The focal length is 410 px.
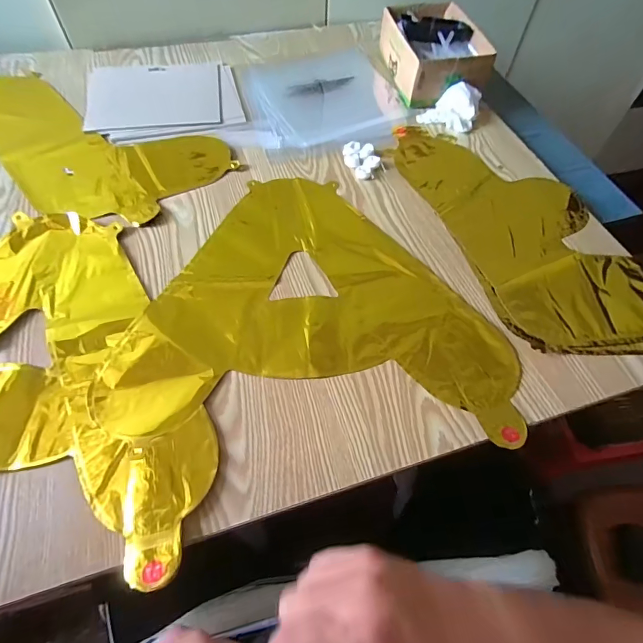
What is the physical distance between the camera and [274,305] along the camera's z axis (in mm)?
433

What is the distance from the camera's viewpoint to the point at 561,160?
65.0 centimetres

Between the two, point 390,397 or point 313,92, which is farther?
point 313,92

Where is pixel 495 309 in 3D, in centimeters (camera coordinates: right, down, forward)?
(18.9, -1.3, 43.9)

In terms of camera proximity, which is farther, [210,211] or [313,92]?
[313,92]

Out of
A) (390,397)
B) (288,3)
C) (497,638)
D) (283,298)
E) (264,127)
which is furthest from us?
(288,3)

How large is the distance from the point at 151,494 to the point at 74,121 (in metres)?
0.566

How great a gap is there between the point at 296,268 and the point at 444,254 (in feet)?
0.577

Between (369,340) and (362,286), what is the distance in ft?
0.224

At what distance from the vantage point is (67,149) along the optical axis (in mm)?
566

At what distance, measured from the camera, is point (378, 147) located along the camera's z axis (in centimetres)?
58.3

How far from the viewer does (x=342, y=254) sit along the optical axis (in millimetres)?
473

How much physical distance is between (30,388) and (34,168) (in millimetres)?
328

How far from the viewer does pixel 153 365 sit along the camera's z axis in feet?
1.273

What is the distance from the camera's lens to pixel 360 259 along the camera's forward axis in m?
0.469

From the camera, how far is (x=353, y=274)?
0.457 meters

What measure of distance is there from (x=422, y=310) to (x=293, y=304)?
137 mm

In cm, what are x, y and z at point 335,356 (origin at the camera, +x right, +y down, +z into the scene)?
(1.4, 3.4, 40.3)

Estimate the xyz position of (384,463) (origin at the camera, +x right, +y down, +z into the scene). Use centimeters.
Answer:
(5.4, 12.2, 34.7)

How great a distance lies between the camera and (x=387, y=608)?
0.197m

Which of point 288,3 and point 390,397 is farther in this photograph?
point 288,3

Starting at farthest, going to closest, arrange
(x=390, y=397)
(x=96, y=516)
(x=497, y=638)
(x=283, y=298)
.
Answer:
1. (x=283, y=298)
2. (x=390, y=397)
3. (x=96, y=516)
4. (x=497, y=638)

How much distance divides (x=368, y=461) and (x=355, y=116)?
21.18 inches
